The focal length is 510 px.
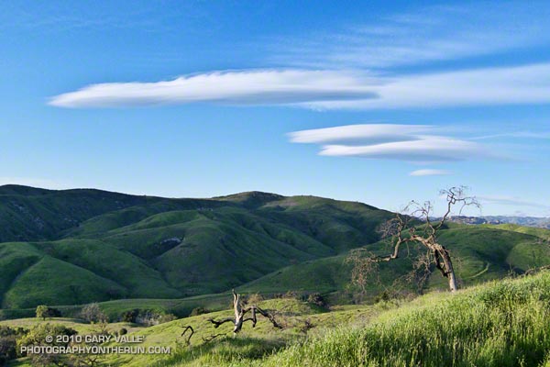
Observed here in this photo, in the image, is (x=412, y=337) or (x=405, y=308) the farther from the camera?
(x=405, y=308)

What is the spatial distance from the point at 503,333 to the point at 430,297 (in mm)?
15598

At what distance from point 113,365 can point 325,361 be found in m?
57.8

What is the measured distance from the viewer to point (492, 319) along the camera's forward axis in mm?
10523

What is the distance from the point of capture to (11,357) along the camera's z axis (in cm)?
7144

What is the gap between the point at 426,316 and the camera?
37.1ft

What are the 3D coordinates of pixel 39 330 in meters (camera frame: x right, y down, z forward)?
(-35.86, 22.44, 78.31)

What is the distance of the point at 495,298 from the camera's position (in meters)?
12.3

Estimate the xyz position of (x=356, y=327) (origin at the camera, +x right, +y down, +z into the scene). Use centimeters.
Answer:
(178, 315, 1127)

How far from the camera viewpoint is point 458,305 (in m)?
12.4

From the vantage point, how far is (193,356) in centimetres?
1447

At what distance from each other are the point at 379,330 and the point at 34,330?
80.6 meters

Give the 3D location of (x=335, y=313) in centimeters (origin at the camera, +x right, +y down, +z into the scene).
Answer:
(615, 1329, 5259)

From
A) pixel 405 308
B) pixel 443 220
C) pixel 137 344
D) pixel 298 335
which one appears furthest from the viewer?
pixel 137 344

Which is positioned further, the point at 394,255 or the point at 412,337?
the point at 394,255

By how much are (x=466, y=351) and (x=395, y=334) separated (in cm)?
125

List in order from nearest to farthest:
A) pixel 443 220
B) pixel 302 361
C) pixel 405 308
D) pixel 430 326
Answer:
1. pixel 302 361
2. pixel 430 326
3. pixel 405 308
4. pixel 443 220

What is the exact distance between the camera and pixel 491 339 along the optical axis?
30.7 ft

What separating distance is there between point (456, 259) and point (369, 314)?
6.19m

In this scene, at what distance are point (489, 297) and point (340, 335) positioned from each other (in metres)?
5.34

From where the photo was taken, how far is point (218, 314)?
74.0m

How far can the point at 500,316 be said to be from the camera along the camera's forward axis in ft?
35.2

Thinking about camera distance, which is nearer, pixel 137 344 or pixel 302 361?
pixel 302 361
